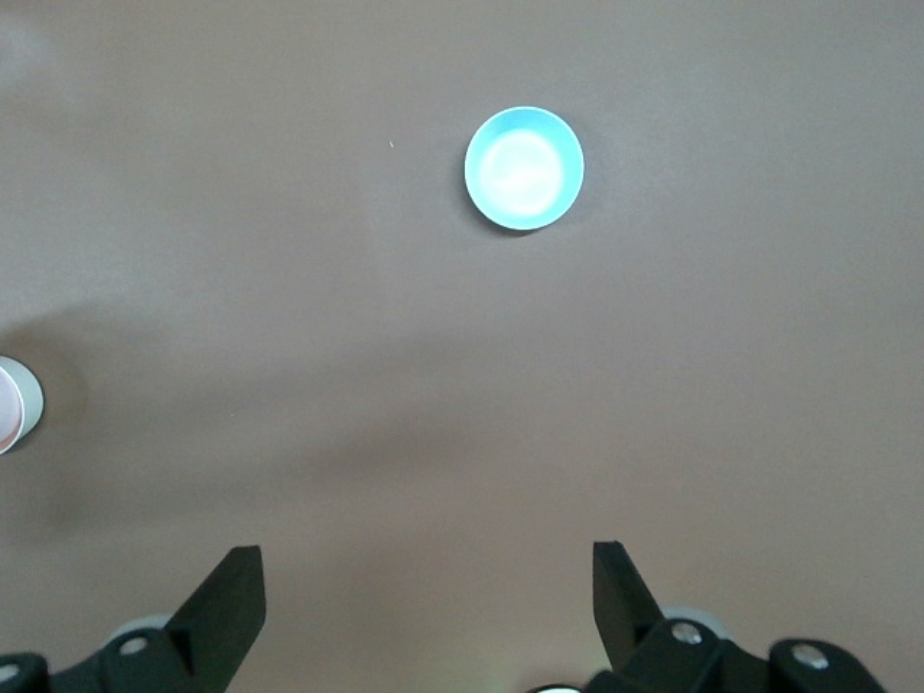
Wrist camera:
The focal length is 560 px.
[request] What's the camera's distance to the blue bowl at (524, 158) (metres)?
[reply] 0.596 metres
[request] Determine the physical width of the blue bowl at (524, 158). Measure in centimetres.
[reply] 12.1 centimetres
